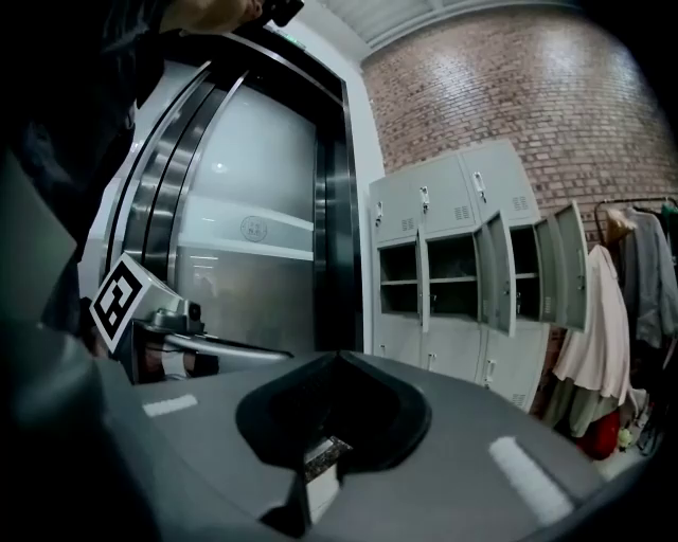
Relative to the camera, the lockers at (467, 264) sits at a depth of 80.3 cm.
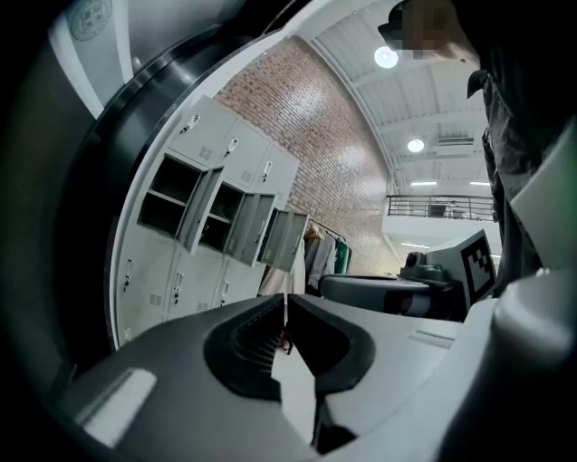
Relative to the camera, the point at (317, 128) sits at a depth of 165.3 cm.
